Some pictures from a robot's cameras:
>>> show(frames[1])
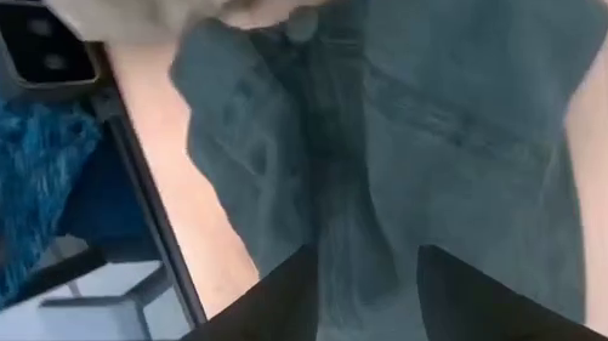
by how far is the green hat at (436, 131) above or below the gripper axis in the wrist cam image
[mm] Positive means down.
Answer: -24
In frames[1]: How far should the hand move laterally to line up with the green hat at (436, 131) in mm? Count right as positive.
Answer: +30
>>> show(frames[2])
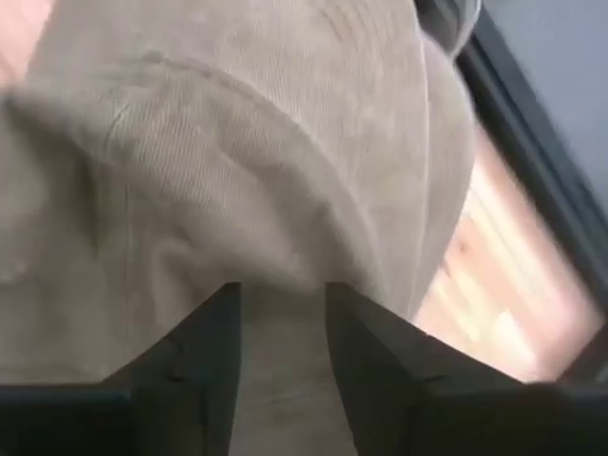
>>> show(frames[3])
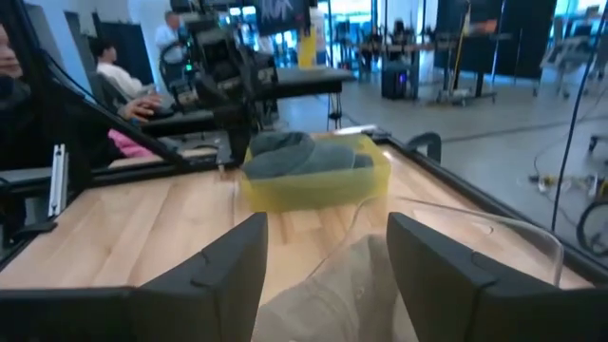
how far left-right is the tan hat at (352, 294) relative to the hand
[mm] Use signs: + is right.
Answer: +21
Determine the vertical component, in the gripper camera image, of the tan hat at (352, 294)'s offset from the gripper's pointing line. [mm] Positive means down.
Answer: +86
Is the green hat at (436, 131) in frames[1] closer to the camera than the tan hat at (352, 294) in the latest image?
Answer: Yes.
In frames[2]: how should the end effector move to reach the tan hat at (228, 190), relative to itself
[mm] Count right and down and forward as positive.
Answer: [-16, -28, +8]
